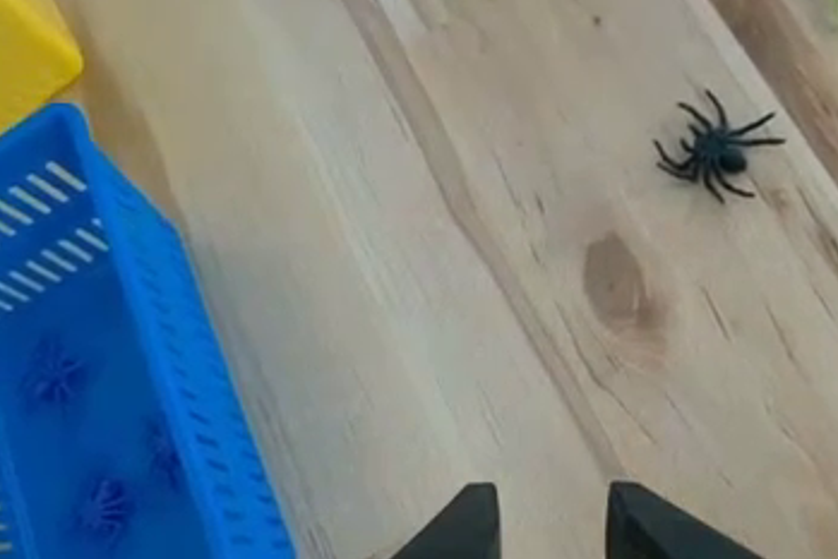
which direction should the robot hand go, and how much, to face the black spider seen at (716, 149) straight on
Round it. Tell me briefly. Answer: Move 0.06 m to the right and 0.04 m up.
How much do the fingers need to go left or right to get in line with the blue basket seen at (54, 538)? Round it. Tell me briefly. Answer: 0.15 m to the left, approximately.
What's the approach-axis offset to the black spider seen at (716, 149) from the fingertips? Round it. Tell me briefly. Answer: 0.14 m along the approach axis.
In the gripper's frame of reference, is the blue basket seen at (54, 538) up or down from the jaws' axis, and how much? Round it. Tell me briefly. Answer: Go 0.08 m down.
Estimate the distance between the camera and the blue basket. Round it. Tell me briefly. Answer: It's roughly 0.26 m from the lens.
